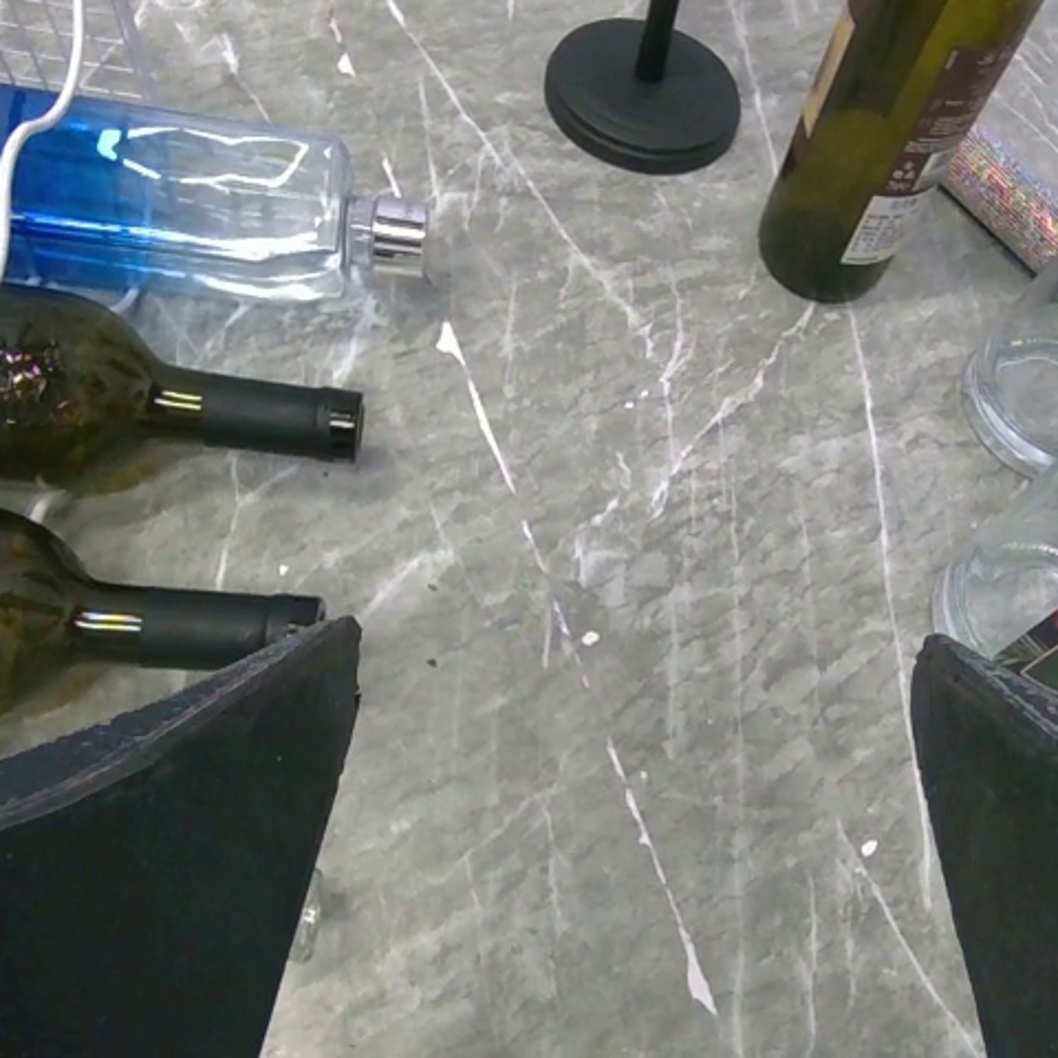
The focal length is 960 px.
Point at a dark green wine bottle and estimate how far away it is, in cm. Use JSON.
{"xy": [918, 56], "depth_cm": 39.0}
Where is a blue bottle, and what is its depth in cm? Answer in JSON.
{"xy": [170, 199], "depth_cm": 38.5}
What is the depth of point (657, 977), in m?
0.35
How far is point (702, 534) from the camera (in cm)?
43.7
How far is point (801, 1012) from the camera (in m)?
0.35
